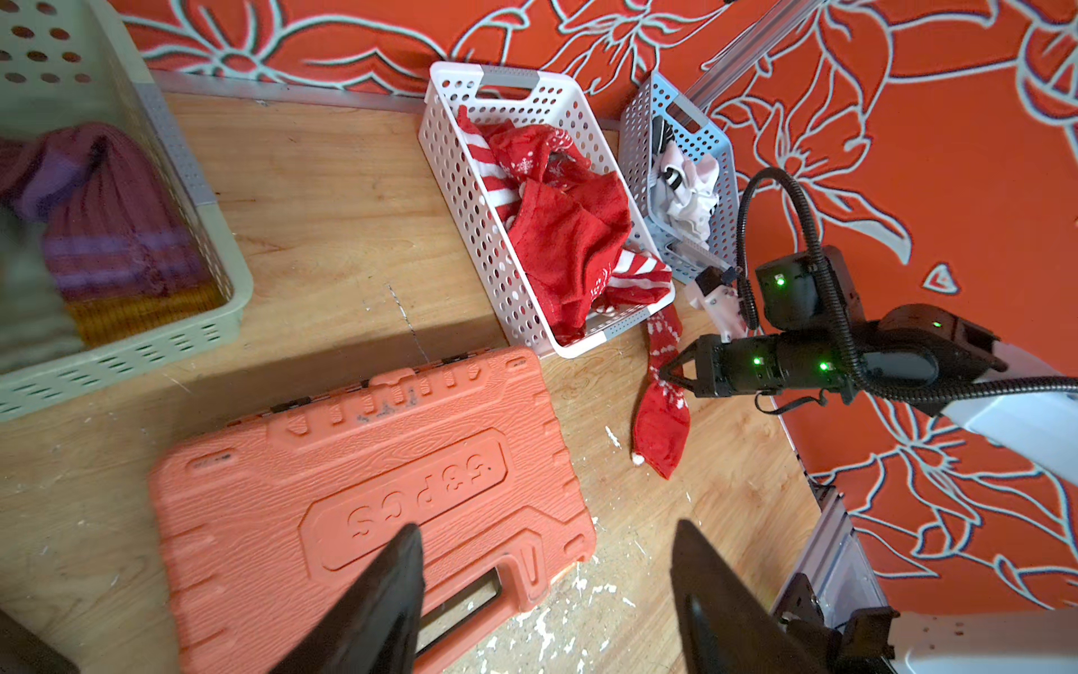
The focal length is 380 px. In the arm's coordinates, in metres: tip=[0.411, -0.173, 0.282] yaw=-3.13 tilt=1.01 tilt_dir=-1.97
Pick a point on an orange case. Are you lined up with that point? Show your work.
Orange case: pixel (361, 496)
Going straight down, the gripper lands at: (384, 520)
Offset right in the picture ≈ -0.017 m
Offset up in the picture ≈ 0.013 m
Picture right, in the arm's axes = (cos(yaw), sin(yaw)) = (cos(-3.13), sin(-3.13)) = (-1.000, -0.012)
Picture up, in the arm's axes = (-sin(yaw), cos(yaw)) = (0.012, -1.000)
Move = offset right × picture right + offset up × picture up = -0.017 × (-1.000, -0.012) + 0.013 × (0.012, -1.000) = (0.017, -0.013) m
Target = tip + move = (0.411, -0.173) + (0.017, -0.013) = (0.428, -0.186) m
Distance to move = √(0.017² + (-0.013)²) = 0.021 m
Lined up (within 0.02 m)? 0.021 ≥ 0.02, so no
